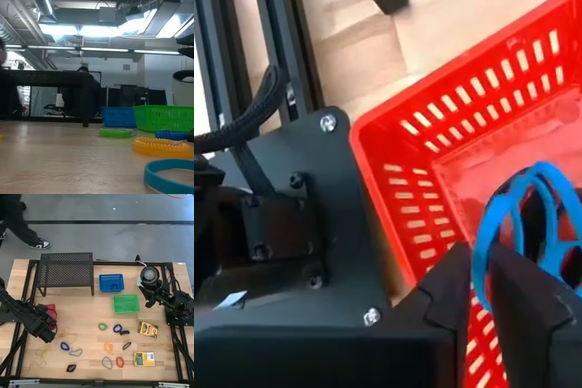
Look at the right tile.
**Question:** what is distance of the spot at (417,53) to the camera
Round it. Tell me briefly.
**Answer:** Looks like 0.20 m.

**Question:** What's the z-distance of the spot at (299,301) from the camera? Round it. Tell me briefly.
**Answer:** I'd say 0.20 m.

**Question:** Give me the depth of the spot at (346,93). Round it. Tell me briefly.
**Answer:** Depth: 0.23 m.

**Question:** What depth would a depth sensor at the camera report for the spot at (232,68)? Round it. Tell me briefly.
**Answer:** Roughly 0.26 m.

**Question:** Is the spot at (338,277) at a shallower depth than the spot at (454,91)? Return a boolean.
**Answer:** False

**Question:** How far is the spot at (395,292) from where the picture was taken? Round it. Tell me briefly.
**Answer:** Its depth is about 0.19 m.

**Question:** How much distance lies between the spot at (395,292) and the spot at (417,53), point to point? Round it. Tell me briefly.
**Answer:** Around 0.14 m, point to point.

